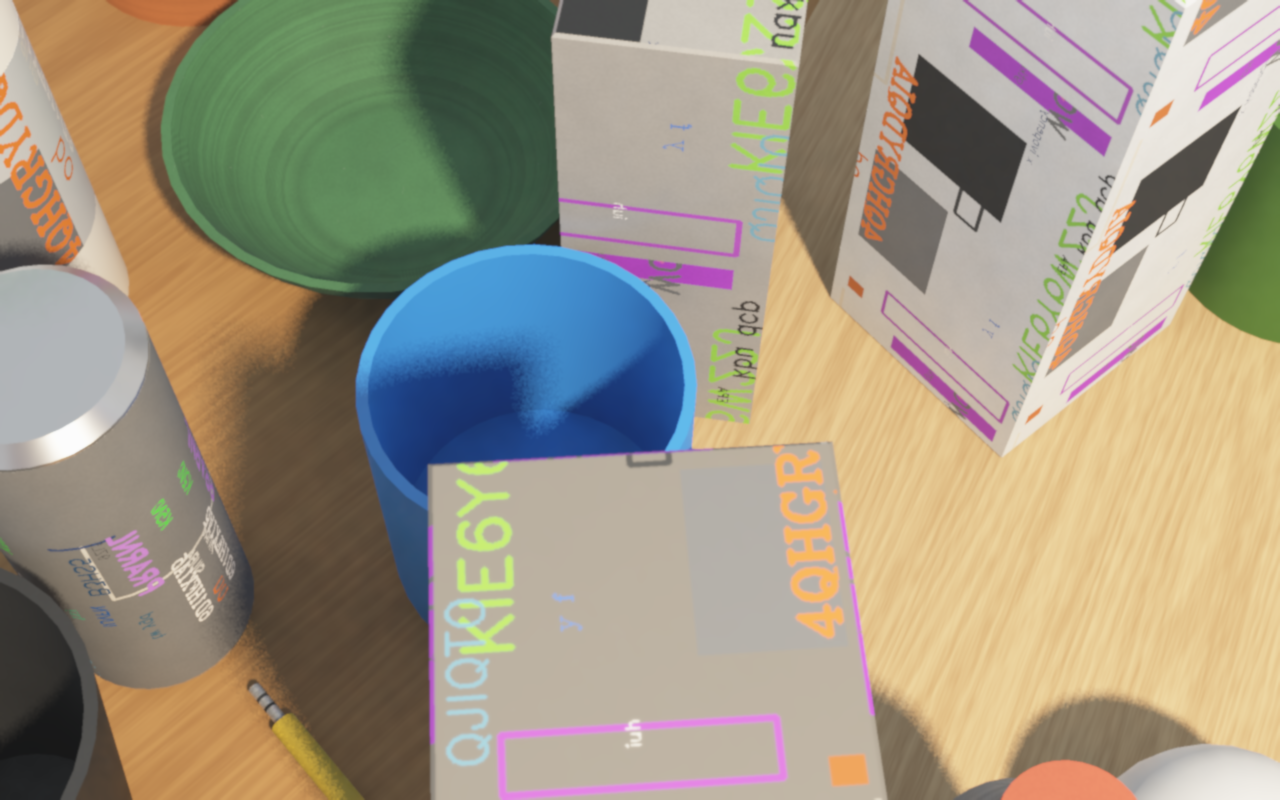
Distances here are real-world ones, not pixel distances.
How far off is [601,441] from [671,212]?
0.325ft

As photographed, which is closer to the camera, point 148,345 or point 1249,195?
point 148,345

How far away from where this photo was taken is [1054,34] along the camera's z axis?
37.6cm

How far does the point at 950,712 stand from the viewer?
46.1cm

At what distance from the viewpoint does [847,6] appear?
59.7 cm

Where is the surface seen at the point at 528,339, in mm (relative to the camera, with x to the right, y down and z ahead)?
(-32, -17, 471)

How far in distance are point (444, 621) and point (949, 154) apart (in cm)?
22.9

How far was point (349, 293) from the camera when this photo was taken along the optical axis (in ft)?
1.601

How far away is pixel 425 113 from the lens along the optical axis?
1.855 feet

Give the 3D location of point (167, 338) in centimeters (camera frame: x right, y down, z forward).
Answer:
(-14.8, -1.9, 52.2)

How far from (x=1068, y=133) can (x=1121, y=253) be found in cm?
5.5

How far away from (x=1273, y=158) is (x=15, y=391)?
34.0 centimetres

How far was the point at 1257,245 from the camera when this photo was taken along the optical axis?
49.7cm

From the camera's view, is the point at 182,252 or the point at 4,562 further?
the point at 182,252

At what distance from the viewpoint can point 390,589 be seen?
18.85 inches

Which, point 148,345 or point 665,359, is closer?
point 148,345

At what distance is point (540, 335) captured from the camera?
469 mm
